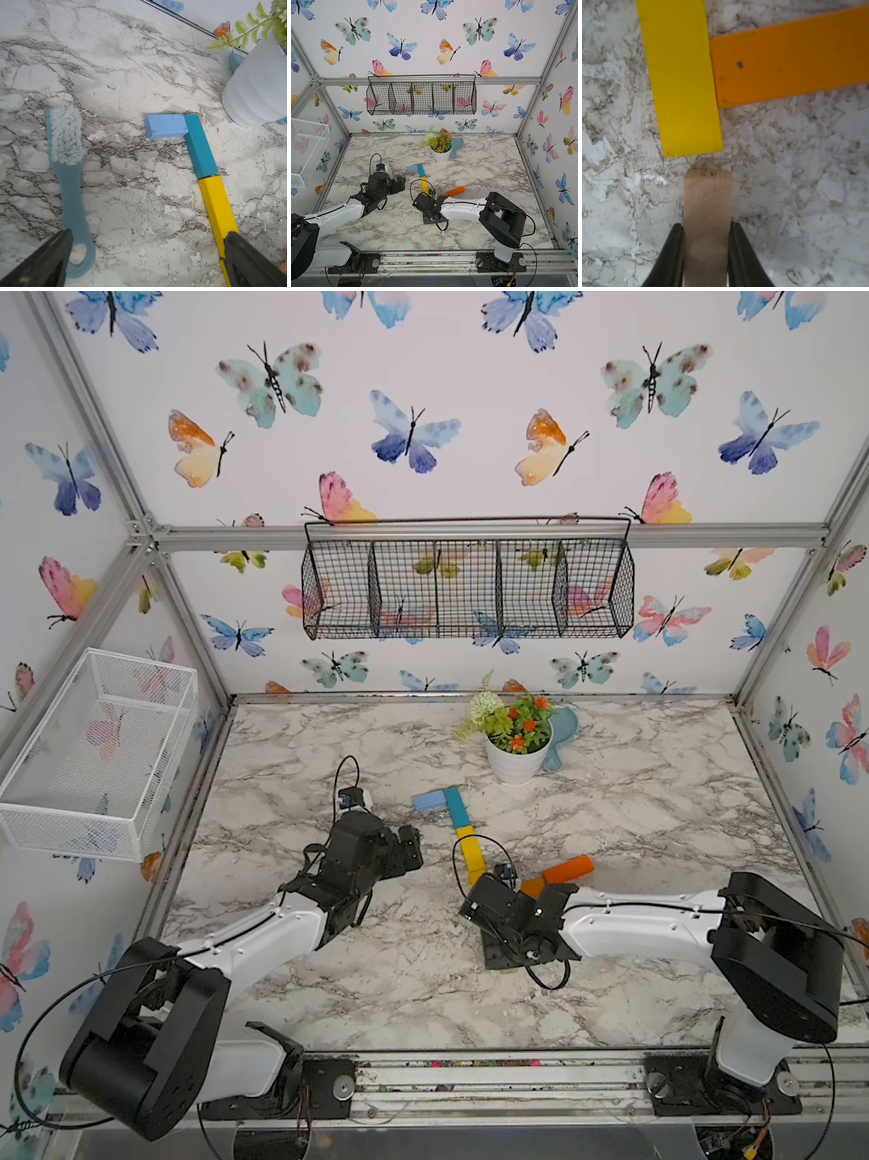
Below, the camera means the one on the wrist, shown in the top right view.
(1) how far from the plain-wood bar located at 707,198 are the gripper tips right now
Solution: About 1.1 inches
